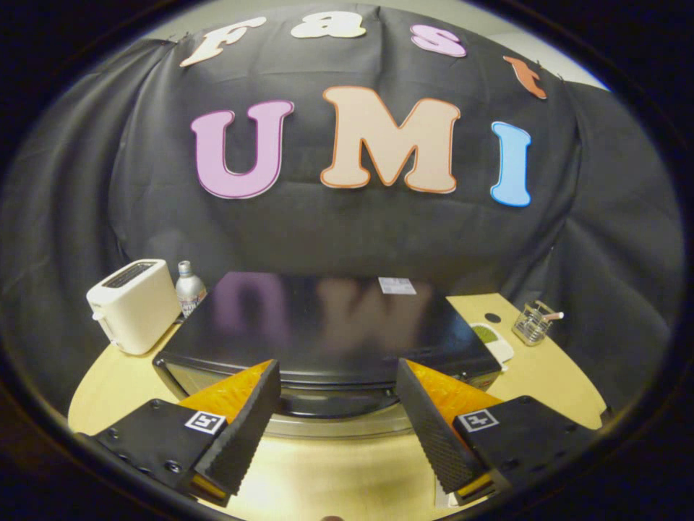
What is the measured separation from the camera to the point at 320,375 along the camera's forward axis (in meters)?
0.172

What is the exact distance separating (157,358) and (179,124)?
2.320ft

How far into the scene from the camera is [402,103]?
0.466 meters

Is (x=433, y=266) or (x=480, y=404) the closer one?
(x=480, y=404)

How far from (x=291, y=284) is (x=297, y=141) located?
41.4 centimetres

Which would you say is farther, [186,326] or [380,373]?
[186,326]

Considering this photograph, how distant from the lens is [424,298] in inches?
12.10

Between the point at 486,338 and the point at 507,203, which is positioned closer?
the point at 486,338

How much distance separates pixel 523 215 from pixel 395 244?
458mm

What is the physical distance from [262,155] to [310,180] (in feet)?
0.482

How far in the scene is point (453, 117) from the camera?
0.479 m

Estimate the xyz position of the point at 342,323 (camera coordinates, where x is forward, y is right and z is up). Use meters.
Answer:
(0.246, -0.005, -0.078)

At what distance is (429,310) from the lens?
0.911 feet

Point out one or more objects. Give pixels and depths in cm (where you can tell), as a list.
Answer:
- white pop-up toaster (133,304)
- toaster oven (317,325): 23.9 cm
- white plate (499,349): 41.6 cm
- silver can (189,288): 39.1 cm
- small clear holder (533,322)
- round wooden table (549,376)

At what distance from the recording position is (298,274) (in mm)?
658

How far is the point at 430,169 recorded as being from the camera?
0.542 meters

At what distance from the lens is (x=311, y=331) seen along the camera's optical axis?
0.752 ft

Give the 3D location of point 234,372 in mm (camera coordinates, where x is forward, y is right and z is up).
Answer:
(162, -94, -106)
